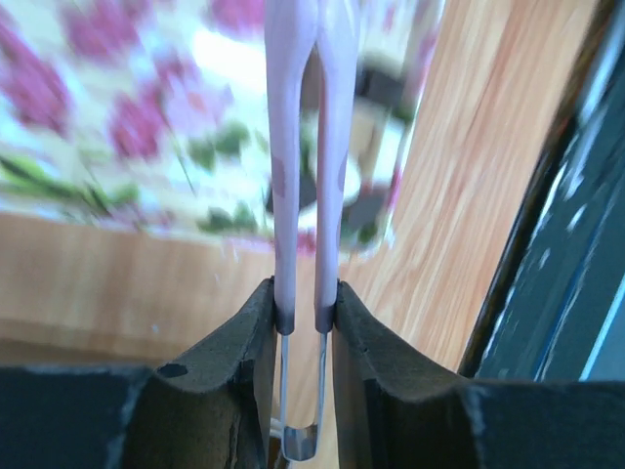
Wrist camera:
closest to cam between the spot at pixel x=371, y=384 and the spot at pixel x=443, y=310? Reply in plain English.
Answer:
Between the spot at pixel x=371, y=384 and the spot at pixel x=443, y=310, the one that comes first in depth is the spot at pixel x=371, y=384.
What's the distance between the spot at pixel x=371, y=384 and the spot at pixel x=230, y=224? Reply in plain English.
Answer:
A straight line from the spot at pixel x=371, y=384 to the spot at pixel x=230, y=224 would be 199mm long.
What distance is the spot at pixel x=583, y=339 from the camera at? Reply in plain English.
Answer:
The distance from the camera to the spot at pixel x=583, y=339 is 379mm.
